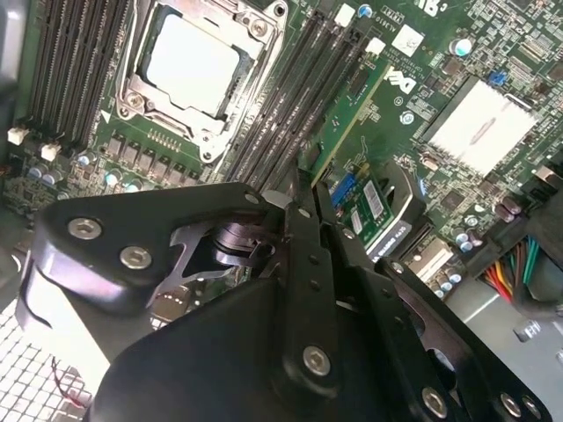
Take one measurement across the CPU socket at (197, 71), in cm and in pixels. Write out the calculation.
Actual span ≈ 7.7 cm
Edges: (126, 56), (261, 85)
Apparent span = √((261 − 126)² + (85 − 56)²) = 138 px
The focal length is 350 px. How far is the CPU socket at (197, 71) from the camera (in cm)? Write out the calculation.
Depth = focal length × actual span / apparent span = 350 × 7.7 / 138 = 19.5 cm
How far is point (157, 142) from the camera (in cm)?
22.1
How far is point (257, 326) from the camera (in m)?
0.07
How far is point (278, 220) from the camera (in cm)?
12.8
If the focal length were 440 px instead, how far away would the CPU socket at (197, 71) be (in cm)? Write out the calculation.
Depth = focal length × actual span / apparent span = 440 × 7.7 / 138 = 24.6 cm
